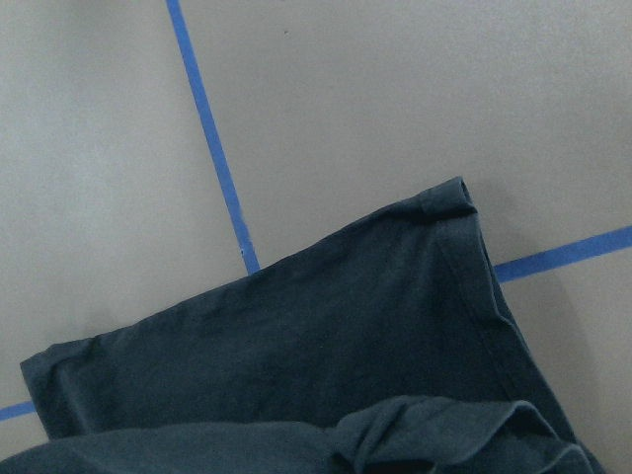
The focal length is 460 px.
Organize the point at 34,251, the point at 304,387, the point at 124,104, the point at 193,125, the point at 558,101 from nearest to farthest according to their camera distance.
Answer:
the point at 558,101 < the point at 304,387 < the point at 193,125 < the point at 124,104 < the point at 34,251

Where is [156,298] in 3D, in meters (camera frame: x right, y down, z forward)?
(-0.116, 0.046, 0.329)

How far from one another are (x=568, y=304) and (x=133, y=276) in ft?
0.93

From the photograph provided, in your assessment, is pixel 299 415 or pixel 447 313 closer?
pixel 447 313

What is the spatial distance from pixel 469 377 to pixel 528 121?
0.14 m

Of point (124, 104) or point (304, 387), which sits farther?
point (124, 104)

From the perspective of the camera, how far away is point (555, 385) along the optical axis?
0.772 feet

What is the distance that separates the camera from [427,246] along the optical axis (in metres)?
0.25

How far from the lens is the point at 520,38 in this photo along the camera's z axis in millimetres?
243

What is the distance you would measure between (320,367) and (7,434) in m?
0.30

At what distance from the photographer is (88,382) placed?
1.123 ft

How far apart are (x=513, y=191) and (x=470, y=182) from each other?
0.02m

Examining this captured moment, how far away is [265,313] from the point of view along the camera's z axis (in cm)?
29.0

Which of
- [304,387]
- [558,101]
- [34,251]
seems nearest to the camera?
[558,101]

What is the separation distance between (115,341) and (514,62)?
1.046 ft

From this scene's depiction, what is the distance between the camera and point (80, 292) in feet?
1.17

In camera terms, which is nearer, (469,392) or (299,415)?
(469,392)

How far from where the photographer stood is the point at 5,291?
386mm

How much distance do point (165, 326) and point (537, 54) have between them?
0.930 feet

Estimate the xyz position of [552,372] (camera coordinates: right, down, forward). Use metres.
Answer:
(0.122, 0.071, 0.236)

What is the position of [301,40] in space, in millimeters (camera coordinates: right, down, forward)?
(-10, -123, 289)

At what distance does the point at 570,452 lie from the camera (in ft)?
0.68

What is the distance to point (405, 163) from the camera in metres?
0.27
